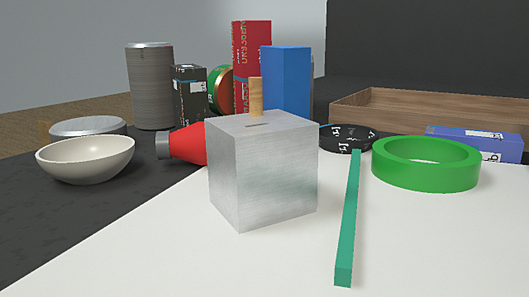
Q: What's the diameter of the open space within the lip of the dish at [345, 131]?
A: 6.9 cm
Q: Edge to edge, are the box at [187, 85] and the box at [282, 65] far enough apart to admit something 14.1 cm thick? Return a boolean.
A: false
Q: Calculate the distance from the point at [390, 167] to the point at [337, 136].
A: 14.3 cm
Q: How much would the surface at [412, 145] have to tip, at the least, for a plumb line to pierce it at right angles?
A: 90°
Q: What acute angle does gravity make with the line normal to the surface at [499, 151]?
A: 90°
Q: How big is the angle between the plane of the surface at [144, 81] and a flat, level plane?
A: 90°
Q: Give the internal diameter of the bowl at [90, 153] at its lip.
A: 8.4 cm
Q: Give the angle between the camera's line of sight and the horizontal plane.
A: 18°
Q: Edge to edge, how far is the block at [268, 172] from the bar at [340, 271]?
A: 2.1 cm
